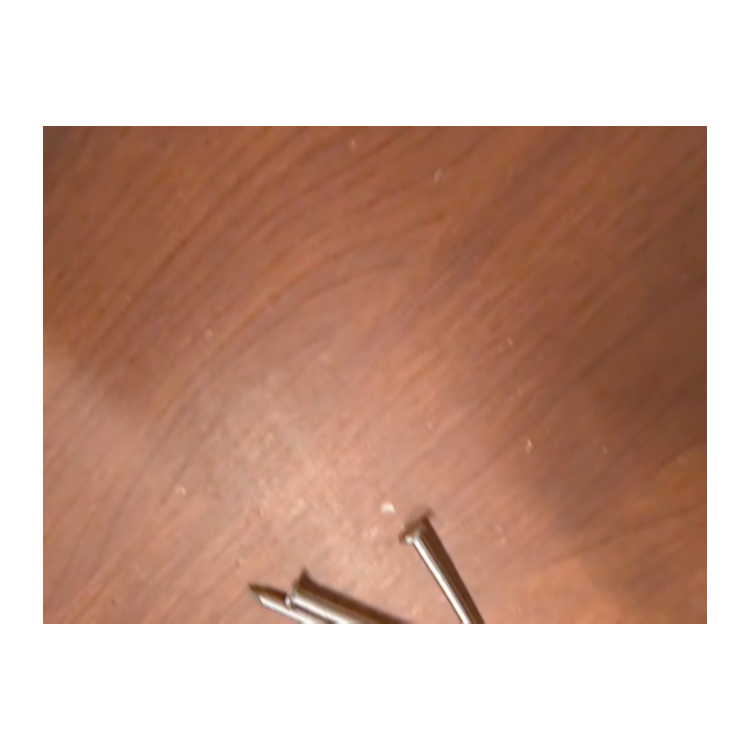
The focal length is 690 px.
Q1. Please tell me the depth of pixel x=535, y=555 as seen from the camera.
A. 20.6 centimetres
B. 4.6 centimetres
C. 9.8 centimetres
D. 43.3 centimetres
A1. A.

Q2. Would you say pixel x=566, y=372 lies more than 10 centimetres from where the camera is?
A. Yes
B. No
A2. A.

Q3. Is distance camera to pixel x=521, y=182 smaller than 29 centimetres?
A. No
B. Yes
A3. B.

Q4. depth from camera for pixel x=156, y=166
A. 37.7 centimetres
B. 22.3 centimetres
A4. B.

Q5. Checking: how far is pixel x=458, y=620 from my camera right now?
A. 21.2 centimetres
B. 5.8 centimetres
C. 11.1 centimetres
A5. A.

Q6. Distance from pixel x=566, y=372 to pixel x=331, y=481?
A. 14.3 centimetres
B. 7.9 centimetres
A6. B.

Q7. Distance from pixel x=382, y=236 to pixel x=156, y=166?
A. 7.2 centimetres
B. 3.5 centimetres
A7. A.

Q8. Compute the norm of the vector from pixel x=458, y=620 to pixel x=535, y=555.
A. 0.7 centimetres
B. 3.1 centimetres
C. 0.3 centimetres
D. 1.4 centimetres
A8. B.

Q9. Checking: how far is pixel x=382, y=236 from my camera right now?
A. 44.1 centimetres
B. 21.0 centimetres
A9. B.

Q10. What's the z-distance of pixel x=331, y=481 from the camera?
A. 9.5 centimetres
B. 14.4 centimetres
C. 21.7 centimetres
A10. C.

